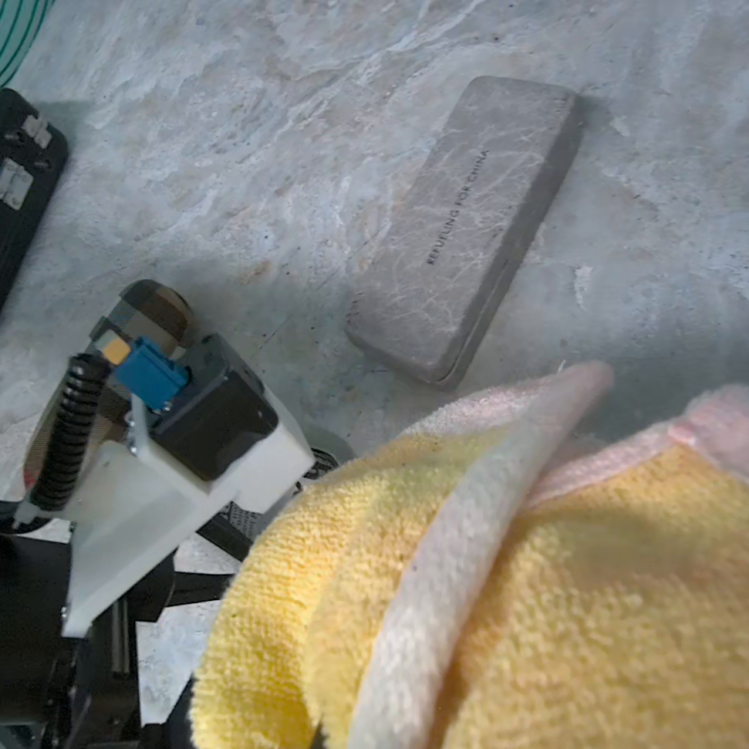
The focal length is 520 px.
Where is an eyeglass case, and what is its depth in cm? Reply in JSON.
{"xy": [464, 229], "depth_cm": 27.9}
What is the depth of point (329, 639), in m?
0.086
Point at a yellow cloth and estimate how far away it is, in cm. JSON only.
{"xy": [665, 669], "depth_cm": 7.1}
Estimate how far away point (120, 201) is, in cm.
45.4
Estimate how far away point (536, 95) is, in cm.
28.5
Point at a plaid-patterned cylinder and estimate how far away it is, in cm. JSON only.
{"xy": [144, 310], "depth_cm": 35.1}
